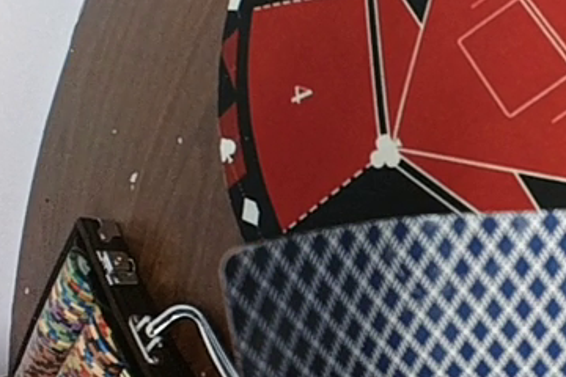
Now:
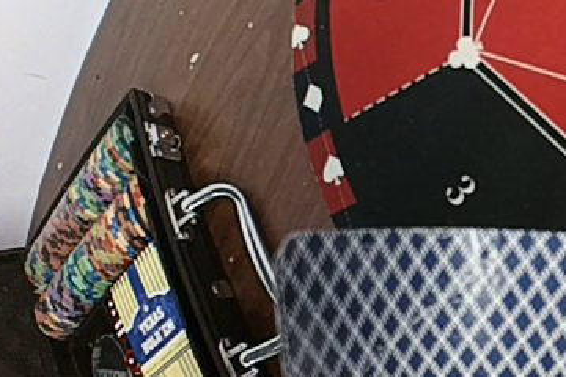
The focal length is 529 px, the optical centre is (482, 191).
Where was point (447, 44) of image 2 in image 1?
[367, 145]
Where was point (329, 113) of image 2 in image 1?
[267, 226]
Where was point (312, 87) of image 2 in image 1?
[247, 201]
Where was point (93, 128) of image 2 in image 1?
[51, 255]
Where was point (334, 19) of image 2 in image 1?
[256, 129]
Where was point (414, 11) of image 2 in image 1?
[330, 114]
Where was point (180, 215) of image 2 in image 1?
[146, 341]
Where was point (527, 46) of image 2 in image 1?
[444, 137]
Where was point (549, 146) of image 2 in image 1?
hidden
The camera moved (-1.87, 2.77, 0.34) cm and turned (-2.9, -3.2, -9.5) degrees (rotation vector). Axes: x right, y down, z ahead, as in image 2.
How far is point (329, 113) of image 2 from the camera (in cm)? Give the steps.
Match in image 1: (267, 226)
Lens distortion: too large to triangulate
Depth by eye ≈ 26.4 cm
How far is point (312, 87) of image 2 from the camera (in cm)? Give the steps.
Match in image 1: (247, 201)
Lens distortion: too large to triangulate
Depth by eye ≈ 27.0 cm
